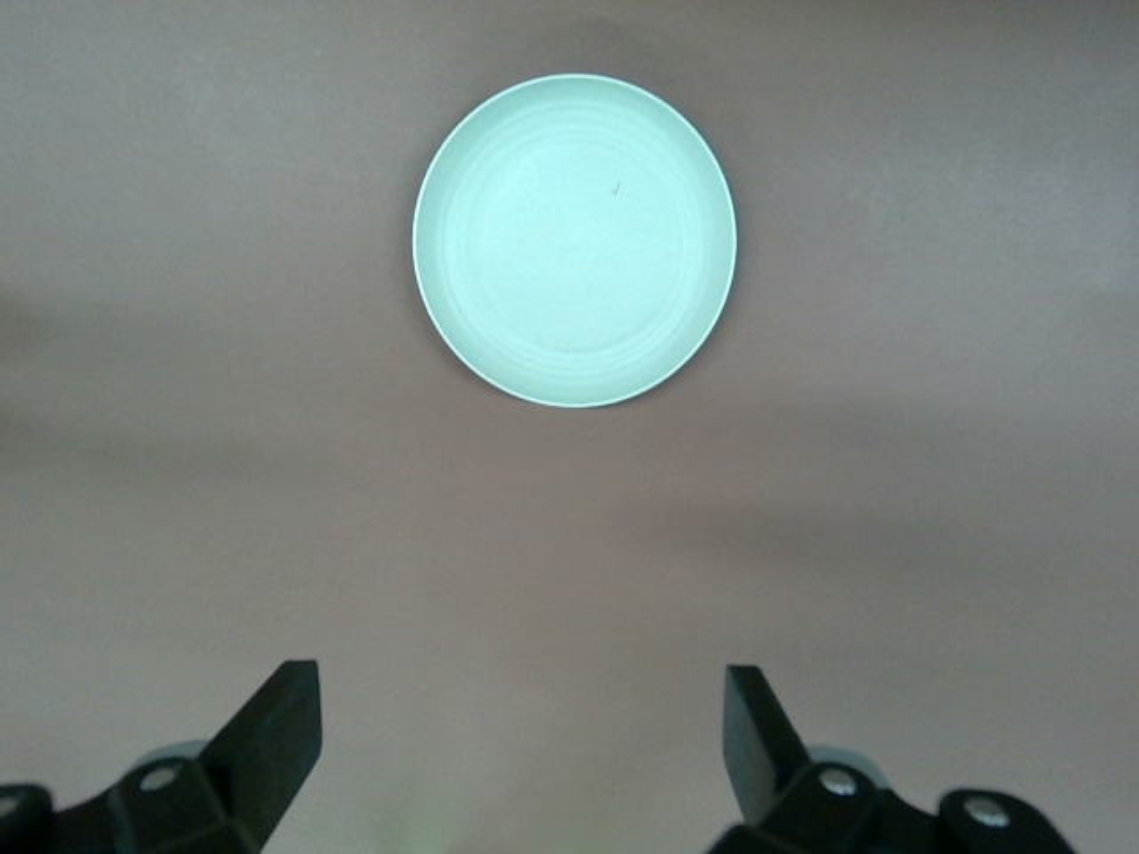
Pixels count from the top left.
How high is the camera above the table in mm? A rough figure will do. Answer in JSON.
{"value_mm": 523}
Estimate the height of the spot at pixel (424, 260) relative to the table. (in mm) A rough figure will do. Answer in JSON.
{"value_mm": 19}
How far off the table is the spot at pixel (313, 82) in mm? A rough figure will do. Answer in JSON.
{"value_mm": 0}
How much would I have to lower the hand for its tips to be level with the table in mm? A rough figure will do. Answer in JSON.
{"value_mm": 381}
